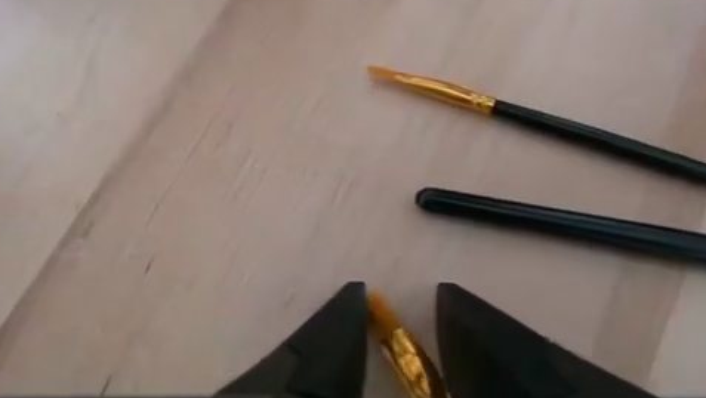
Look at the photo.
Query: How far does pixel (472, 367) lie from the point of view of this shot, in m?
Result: 0.08
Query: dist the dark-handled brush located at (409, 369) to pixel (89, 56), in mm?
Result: 118
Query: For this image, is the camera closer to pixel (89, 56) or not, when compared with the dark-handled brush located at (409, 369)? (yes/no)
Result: no
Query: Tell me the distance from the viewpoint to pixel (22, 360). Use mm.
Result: 109
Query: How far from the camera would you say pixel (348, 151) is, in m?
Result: 0.12
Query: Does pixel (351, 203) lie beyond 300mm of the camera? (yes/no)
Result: no
